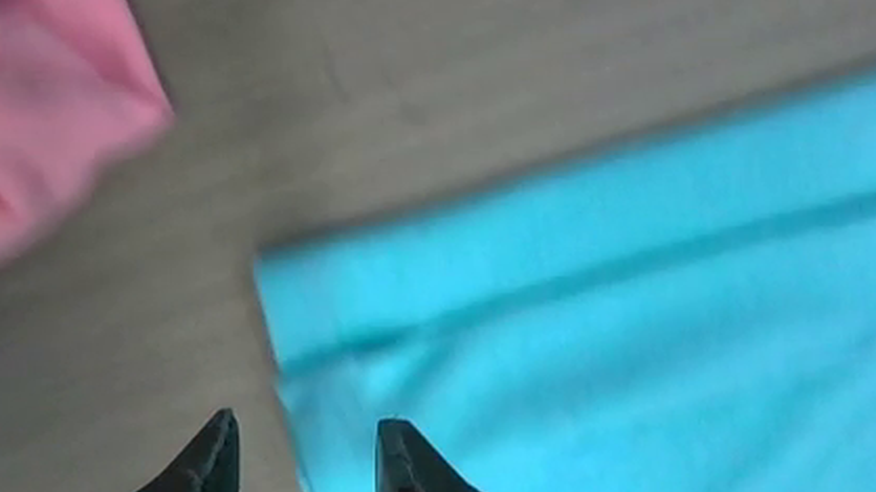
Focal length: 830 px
What's the straight-line gap from fingertip to the turquoise cloth at (717,331)? Roughly is fine. Tell me briefly.
Answer: About 13cm from the turquoise cloth at (717,331).
